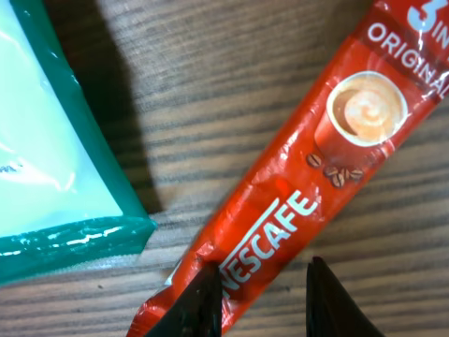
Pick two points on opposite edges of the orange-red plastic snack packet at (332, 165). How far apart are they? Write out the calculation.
Physical span: about 2.6 cm
Opposite edges: (287, 121), (358, 190)
Apparent span = sqrt((358 - 287)^2 + (190 - 121)^2) = 99 px
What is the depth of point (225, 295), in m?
0.094
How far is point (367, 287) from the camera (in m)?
0.105
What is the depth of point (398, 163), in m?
0.088
